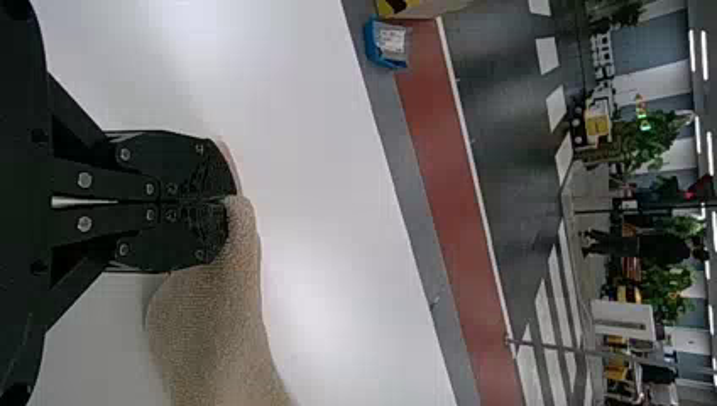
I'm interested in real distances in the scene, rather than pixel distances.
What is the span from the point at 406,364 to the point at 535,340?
420.6 cm

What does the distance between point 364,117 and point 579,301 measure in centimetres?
724.4

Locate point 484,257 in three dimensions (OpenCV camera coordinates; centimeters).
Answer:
(105.9, 47.6, 308.3)

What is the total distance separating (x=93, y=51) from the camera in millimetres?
278

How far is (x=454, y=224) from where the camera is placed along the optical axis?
2651 mm

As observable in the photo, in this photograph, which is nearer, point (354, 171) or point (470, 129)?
point (354, 171)

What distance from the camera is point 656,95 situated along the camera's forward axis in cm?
1170.3

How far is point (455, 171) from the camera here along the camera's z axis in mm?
2777

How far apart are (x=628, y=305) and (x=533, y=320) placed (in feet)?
11.031

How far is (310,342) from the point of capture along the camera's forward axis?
0.414m

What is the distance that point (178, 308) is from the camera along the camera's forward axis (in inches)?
11.37

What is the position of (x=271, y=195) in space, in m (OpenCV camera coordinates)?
(-0.094, -0.007, 0.393)

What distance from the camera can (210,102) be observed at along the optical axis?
0.348 metres

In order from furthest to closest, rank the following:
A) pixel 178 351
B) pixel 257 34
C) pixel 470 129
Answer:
pixel 470 129, pixel 257 34, pixel 178 351

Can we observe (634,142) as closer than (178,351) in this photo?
No

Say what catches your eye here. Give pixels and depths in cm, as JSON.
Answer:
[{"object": "towel", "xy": [224, 337], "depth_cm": 29.5}]

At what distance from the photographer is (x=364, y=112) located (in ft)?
1.728

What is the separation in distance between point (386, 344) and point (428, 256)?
1839 mm
